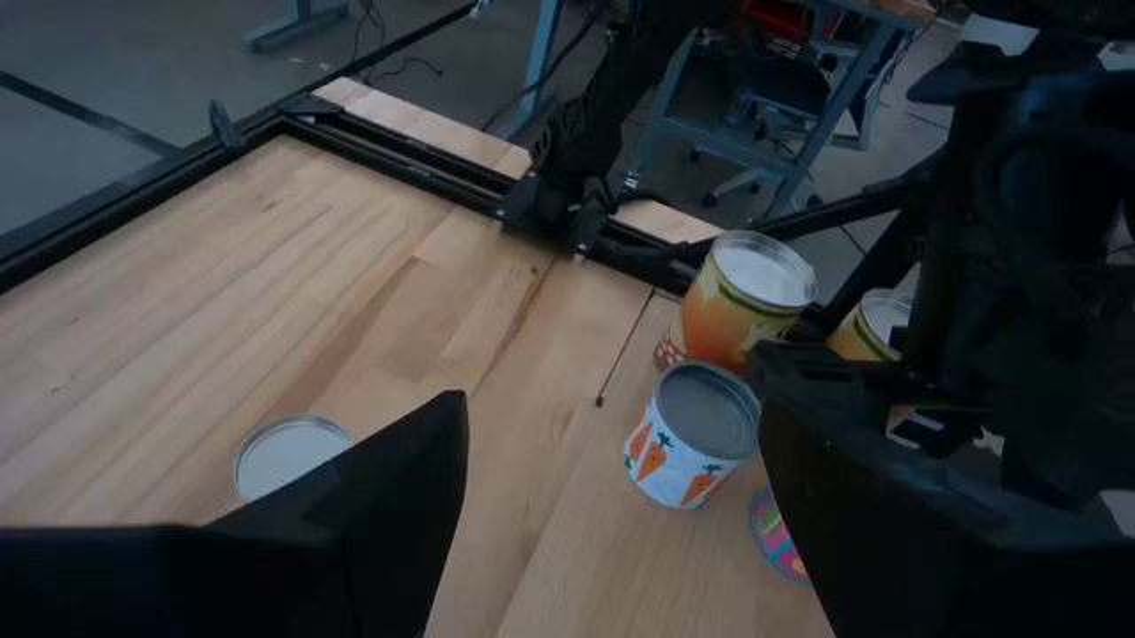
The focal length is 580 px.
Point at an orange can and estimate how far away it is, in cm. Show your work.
Position in the image: (747, 295)
Endpoints: (695, 278), (786, 327)
Apparent span = √((786 − 695)² + (327 − 278)²) = 103 px
Actual span ≈ 6.1 cm
Depth = focal length × actual span ÷ apparent span = 580 × 6.1 ÷ 103 = 34.3 cm
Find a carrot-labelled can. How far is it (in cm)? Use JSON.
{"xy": [690, 435], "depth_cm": 30.2}
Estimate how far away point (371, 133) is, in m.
0.77
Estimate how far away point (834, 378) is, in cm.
23.5
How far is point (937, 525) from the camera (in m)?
0.06
